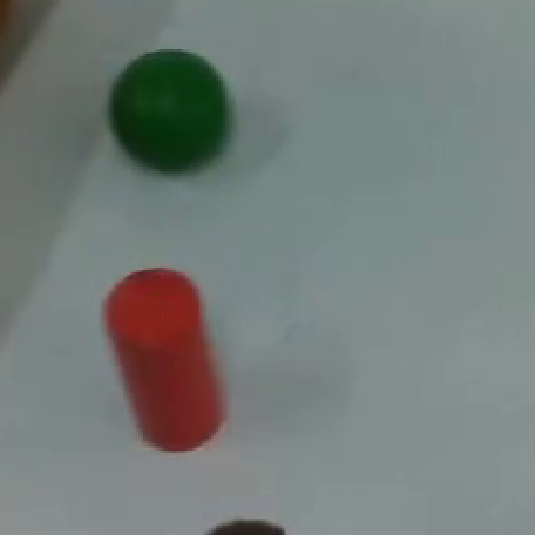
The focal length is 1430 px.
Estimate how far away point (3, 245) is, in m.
0.513
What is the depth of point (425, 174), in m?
0.526
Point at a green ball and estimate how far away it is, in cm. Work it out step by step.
Pixel: (172, 109)
Opposite edges: (170, 50), (170, 170)
Size in pixels = 170 - 50 = 120 px
Actual size ≈ 4.3 cm
Depth = focal length * actual size / size in pixels = 1430 * 4.3 / 120 = 51.2 cm
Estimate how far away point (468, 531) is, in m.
0.431
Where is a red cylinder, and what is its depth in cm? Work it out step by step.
Pixel: (151, 313)
Opposite edges: (123, 373), (208, 346)
Size in pixels = sqrt((208 - 123)^2 + (373 - 346)^2) = 89 px
Actual size ≈ 2.6 cm
Depth = focal length * actual size / size in pixels = 1430 * 2.6 / 89 = 41.8 cm
